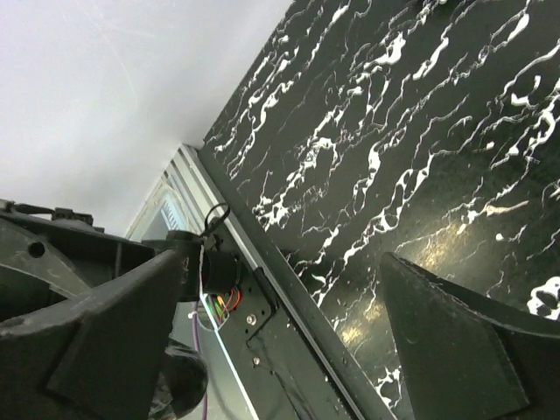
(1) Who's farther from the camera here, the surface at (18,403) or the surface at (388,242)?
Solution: the surface at (388,242)
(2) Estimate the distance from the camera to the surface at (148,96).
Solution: approximately 592 mm
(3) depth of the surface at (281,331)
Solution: approximately 447 mm
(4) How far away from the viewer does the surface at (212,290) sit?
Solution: approximately 472 mm
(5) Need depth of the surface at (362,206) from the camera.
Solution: approximately 408 mm
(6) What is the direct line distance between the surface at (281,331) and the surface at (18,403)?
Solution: approximately 407 mm
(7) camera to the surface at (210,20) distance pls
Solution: approximately 558 mm
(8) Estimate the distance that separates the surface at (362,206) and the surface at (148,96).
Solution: approximately 425 mm
